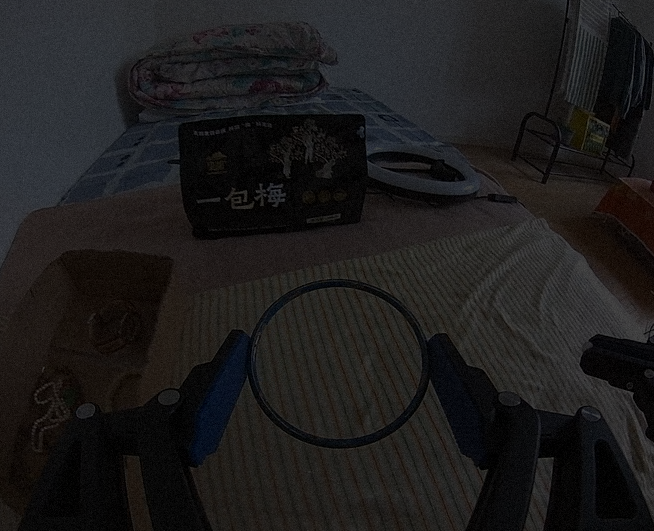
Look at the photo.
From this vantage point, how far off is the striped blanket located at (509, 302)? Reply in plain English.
Looking through the camera, the striped blanket located at (509, 302) is about 31.9 centimetres away.
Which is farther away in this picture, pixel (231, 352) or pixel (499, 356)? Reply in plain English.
Measured from the camera, the farther of pixel (231, 352) and pixel (499, 356) is pixel (499, 356).
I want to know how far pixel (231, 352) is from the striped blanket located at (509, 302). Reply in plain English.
The Euclidean distance from pixel (231, 352) to the striped blanket located at (509, 302) measures 33.2 centimetres.
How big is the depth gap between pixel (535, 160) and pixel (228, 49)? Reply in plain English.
Along the optical axis, pixel (535, 160) is offset behind pixel (228, 49) by 92.9 centimetres.
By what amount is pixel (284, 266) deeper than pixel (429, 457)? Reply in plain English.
The distance from the camera to pixel (284, 266) minus the distance to pixel (429, 457) comes out to 15.6 centimetres.
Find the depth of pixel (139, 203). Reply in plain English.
Relative to the camera, pixel (139, 203) sits at a depth of 43.4 centimetres.
